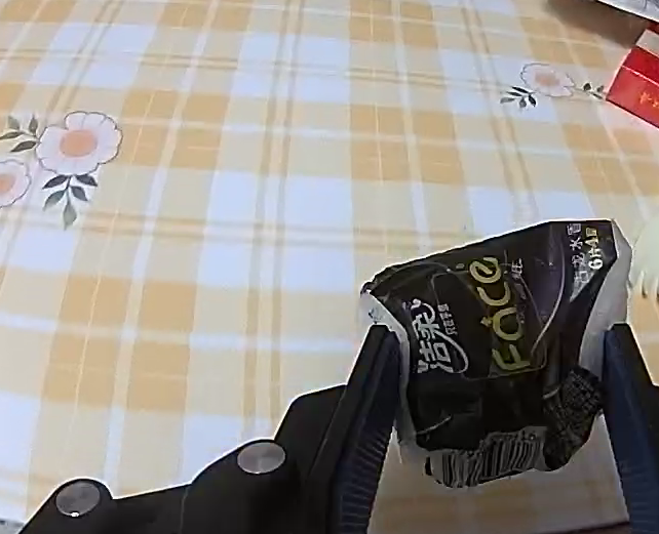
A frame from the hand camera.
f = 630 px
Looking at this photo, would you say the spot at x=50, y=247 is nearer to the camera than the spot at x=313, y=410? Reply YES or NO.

NO.

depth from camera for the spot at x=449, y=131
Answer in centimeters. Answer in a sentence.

Relative to the camera, the spot at x=449, y=131 sits at a depth of 28.1 cm.

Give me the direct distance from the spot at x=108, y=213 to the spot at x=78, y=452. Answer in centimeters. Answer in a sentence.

The distance of the spot at x=108, y=213 from the spot at x=78, y=452 is about 9.5 cm.

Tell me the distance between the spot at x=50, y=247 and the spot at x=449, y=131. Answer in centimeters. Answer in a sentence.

Going straight from the spot at x=50, y=247 to the spot at x=449, y=131 covers 18.0 cm.

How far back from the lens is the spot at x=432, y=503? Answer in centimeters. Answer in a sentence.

The distance from the camera to the spot at x=432, y=503 comes out to 18.0 cm.

